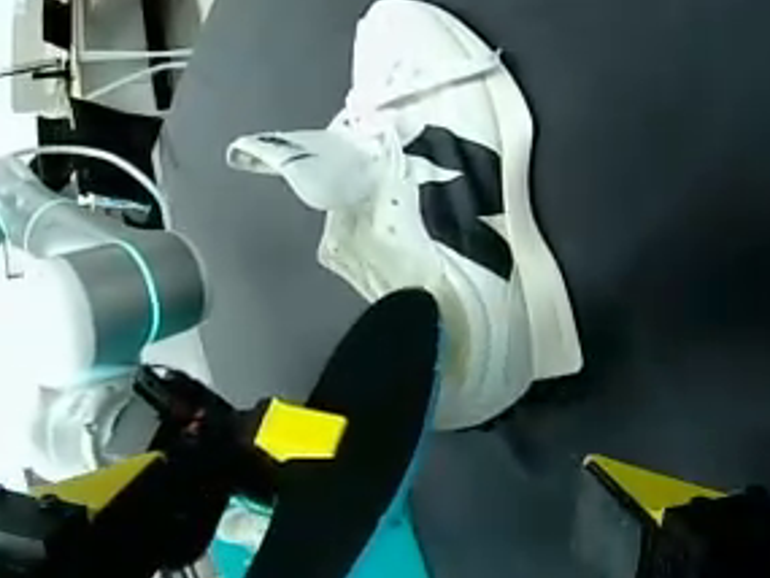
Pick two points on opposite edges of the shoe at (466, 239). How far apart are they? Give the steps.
True size ≈ 21.7 cm
Opposite edges: (351, 93), (570, 371)
Apparent size = sqrt((570 - 351)^2 + (371 - 93)^2) = 354 px
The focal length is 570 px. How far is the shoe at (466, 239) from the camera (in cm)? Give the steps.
Depth = focal length * true size / apparent size = 570 * 21.7 / 354 = 34.9 cm
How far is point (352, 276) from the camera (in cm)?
34.8
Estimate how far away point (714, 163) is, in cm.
24.7
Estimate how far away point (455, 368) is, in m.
0.303
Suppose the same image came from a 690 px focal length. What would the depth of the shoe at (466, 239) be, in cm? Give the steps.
Depth = focal length * true size / apparent size = 690 * 21.7 / 354 = 42.3 cm
